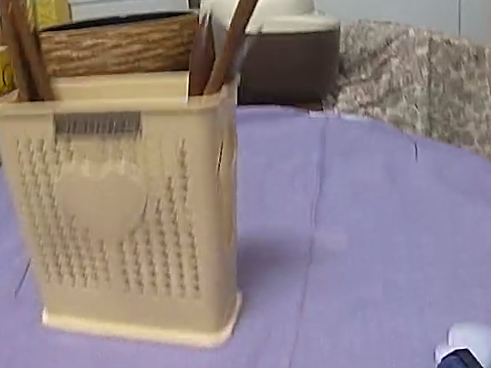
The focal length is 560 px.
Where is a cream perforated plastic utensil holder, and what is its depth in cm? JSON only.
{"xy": [123, 170], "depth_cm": 30.5}
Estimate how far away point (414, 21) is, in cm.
127.2
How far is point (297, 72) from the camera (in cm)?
88.0
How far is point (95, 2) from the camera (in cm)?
133.2
